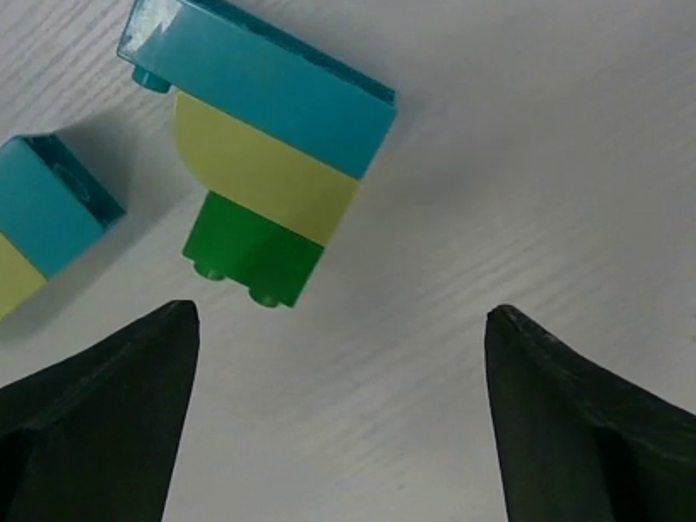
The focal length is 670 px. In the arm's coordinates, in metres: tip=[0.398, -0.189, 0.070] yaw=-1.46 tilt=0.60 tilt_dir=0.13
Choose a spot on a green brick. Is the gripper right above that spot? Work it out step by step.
Green brick: pixel (237, 244)
Where the gripper would land: (344, 253)
Gap right in the picture ≈ -0.025 m
Gap up in the picture ≈ 0.012 m
Picture right, in the arm's axes = (cos(yaw), sin(yaw)) = (cos(-1.46), sin(-1.46)) = (0.111, -0.994)
Picture up, in the arm's axes = (-sin(yaw), cos(yaw)) = (0.994, 0.111)
Move = gap right × picture right + gap up × picture up = -0.025 × (0.111, -0.994) + 0.012 × (0.994, 0.111) = (0.009, 0.026) m
Goal = tip + move = (0.398, -0.189) + (0.009, 0.026) = (0.407, -0.163) m
Length of the move = √(0.009² + 0.026²) = 0.028 m
Lined up (within 0.02 m)? 0.028 ≥ 0.02, so no
